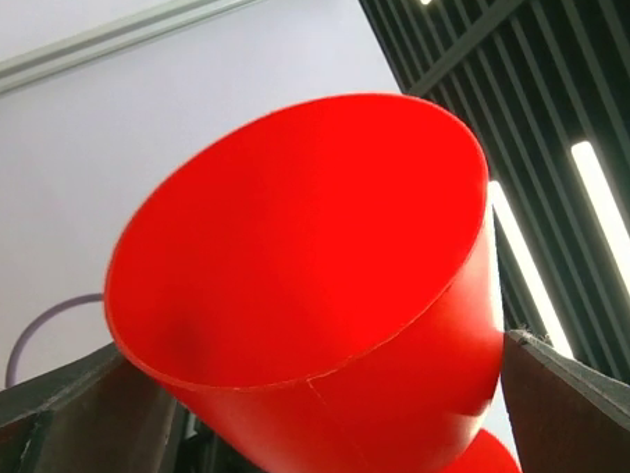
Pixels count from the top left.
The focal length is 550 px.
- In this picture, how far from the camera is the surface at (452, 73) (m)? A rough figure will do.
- 2.82 m
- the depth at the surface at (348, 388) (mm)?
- 91 mm
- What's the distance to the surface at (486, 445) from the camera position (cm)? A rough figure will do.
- 21 cm
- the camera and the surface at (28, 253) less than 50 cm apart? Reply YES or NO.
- NO
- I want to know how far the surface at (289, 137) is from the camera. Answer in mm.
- 148 mm
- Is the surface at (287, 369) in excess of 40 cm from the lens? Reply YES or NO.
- NO
